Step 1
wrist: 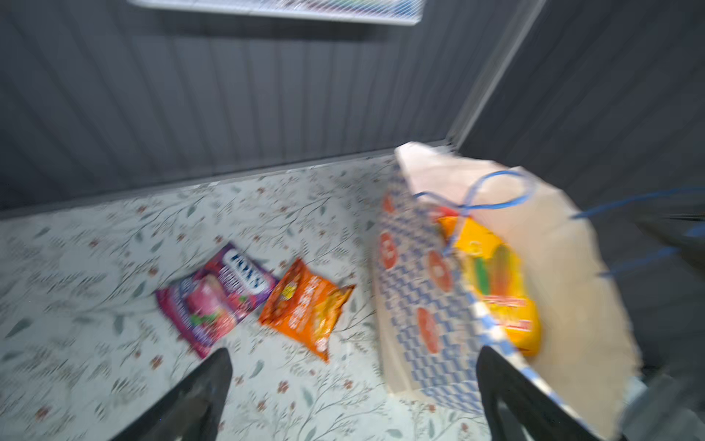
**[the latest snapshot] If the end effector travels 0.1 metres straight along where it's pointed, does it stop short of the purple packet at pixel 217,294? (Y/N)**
Y.

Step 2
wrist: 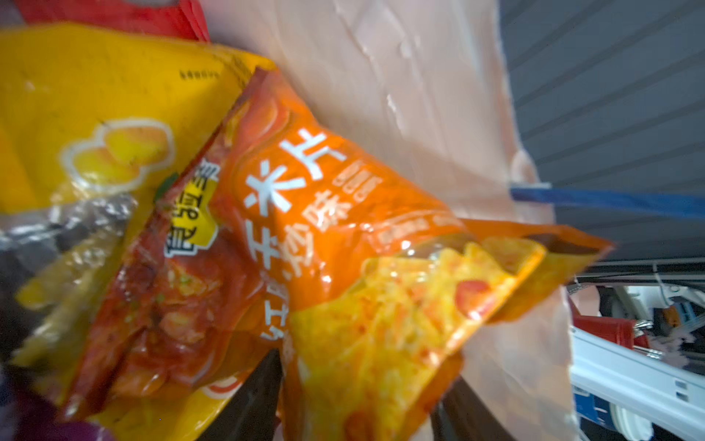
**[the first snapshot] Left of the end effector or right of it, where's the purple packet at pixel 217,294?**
left

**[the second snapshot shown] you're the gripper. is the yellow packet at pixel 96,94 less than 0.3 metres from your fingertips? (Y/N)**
Y.

